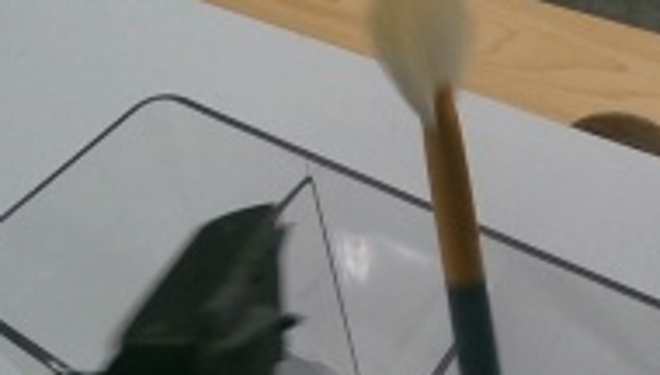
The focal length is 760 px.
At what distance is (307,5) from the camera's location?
40.8 cm

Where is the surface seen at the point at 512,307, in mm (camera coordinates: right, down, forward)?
(36, 24, 146)

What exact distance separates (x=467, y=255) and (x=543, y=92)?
23.1 cm

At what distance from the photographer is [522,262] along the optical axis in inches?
5.23

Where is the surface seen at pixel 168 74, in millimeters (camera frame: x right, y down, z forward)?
(-70, -50, 349)

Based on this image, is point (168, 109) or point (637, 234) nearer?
point (168, 109)

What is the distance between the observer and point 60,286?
0.165m

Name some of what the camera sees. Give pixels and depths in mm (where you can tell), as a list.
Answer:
- clear organiser (199, 185)
- brush (460, 317): 133 mm

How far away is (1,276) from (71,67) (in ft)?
0.748

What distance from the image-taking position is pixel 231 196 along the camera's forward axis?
0.181m

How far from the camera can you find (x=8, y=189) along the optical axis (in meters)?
0.312

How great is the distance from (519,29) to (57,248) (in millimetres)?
271

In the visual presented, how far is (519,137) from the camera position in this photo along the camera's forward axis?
29.0 cm

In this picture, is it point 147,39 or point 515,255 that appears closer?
point 515,255

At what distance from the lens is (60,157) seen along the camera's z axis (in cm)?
32.1

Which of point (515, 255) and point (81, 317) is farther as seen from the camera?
point (81, 317)

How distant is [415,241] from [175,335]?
86 mm

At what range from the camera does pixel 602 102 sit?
0.326 metres
